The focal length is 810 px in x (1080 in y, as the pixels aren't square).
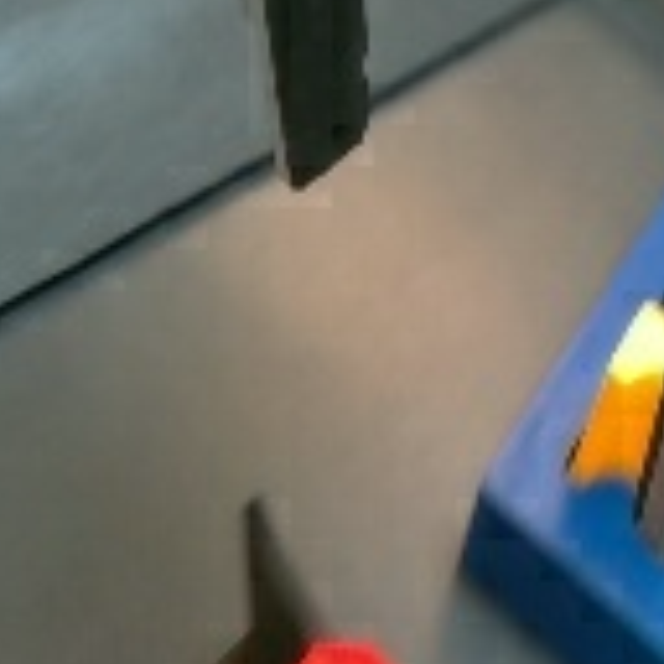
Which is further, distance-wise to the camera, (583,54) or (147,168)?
(583,54)

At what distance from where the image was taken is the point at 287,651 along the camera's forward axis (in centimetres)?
27.6

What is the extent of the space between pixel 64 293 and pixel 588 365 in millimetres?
241

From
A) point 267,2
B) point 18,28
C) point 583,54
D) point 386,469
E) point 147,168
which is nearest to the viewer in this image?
point 267,2

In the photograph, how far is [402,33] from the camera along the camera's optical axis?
0.493 m

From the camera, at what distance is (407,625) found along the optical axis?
322 mm

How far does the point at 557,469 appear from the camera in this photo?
304mm

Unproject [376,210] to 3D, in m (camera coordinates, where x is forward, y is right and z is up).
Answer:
(0.442, 0.025, 0.048)

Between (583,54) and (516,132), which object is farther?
(583,54)

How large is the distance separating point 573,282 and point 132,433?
0.229 meters

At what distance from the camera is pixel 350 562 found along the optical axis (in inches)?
13.21

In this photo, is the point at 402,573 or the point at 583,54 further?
the point at 583,54

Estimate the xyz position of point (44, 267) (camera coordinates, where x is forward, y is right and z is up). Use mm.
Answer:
(395, -130, 21)

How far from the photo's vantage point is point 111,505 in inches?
13.53

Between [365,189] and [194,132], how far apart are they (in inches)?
3.56

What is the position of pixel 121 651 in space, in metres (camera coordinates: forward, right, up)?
(0.312, -0.079, -0.091)

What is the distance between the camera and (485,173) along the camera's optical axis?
0.462 metres

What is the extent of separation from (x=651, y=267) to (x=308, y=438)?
0.167m

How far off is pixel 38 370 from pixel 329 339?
129 millimetres

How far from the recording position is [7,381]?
37.3cm

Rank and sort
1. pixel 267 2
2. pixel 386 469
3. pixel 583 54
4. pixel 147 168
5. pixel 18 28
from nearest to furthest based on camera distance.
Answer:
pixel 267 2, pixel 386 469, pixel 18 28, pixel 147 168, pixel 583 54

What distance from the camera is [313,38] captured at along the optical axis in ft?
0.496

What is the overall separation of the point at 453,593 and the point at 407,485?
4.4cm
